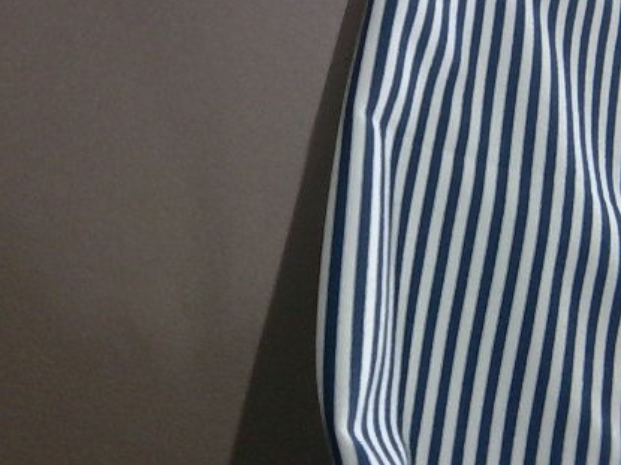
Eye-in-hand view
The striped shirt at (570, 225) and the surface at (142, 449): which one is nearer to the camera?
the surface at (142, 449)
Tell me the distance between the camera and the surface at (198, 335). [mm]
165 mm
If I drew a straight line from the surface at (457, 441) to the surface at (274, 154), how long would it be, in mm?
89 mm
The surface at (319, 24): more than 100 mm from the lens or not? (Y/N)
Y
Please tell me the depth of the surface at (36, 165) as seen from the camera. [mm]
158 mm
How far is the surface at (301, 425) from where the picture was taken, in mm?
171 mm
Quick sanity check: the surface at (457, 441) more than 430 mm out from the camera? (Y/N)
N
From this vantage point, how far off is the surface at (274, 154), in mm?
176 mm
